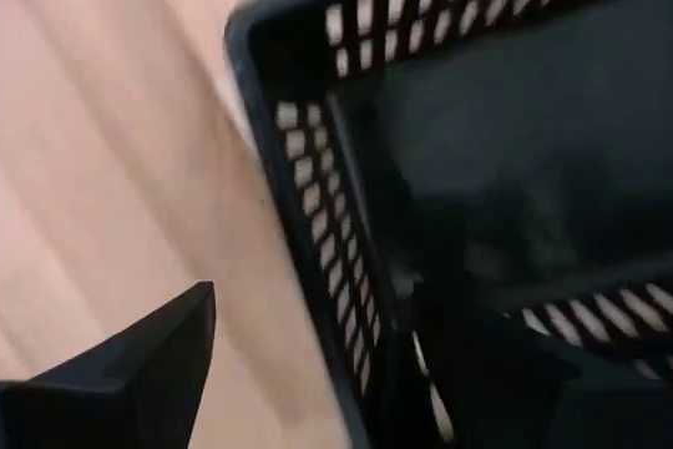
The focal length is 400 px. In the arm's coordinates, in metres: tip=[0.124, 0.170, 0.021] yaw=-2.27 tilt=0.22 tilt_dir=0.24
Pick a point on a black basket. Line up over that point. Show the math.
Black basket: at (484, 187)
Spot straight below the gripper: (321, 296)
Gap right in the picture ≈ 0.049 m
Gap up in the picture ≈ 0.026 m
Picture right, in the arm's axes = (cos(yaw), sin(yaw)) = (cos(-2.27), sin(-2.27)) = (-0.644, -0.765)
Picture up, in the arm's axes = (-sin(yaw), cos(yaw)) = (0.765, -0.644)
Move = gap right × picture right + gap up × picture up = 0.049 × (-0.644, -0.765) + 0.026 × (0.765, -0.644) = (-0.012, -0.054) m
Target = tip + move = (0.124, 0.170) + (-0.012, -0.054) = (0.112, 0.116) m
Length of the move = √((-0.012)² + (-0.054)²) = 0.055 m
Lined up before the move (within 0.02 m)? 0.055 ≥ 0.02, so no
